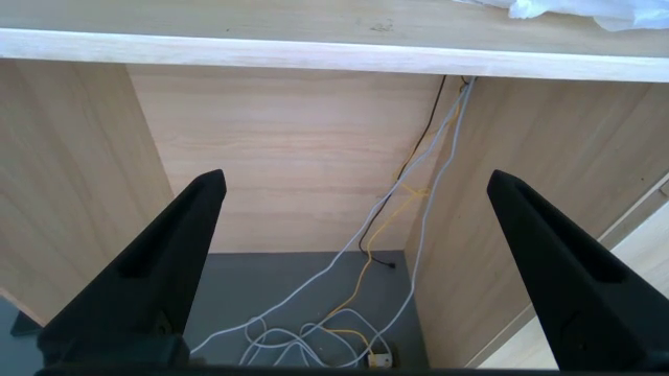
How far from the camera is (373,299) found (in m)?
1.14

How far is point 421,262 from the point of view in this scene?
1079mm

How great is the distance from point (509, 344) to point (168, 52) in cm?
73.2

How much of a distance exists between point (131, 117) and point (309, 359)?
79.7cm

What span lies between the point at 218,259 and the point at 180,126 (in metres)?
0.52

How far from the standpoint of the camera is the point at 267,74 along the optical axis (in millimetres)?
743

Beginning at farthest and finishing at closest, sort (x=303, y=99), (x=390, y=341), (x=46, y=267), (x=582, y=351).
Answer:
(x=390, y=341) → (x=303, y=99) → (x=46, y=267) → (x=582, y=351)

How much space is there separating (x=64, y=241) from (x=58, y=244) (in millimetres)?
13

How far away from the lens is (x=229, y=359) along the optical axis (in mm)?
1017

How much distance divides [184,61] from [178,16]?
41 mm

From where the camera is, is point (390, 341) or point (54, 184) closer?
point (54, 184)

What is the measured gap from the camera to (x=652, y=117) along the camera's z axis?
15.29 inches

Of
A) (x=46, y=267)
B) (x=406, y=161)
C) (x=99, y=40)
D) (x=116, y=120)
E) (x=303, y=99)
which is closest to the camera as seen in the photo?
(x=99, y=40)

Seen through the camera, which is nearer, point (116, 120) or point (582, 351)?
point (582, 351)

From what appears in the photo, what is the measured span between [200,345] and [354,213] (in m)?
0.60

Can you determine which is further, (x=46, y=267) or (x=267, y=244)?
(x=267, y=244)

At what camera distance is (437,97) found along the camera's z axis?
79.4 cm

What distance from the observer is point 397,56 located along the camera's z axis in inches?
9.62

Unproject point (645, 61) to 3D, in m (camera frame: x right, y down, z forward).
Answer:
(0.235, -0.104, 0.255)

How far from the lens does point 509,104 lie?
632 millimetres

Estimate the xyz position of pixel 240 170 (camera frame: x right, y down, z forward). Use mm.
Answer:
(-238, -78, 939)

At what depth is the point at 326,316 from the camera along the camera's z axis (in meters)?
1.10

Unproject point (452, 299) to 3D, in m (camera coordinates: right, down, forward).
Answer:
(0.314, 0.254, 0.889)
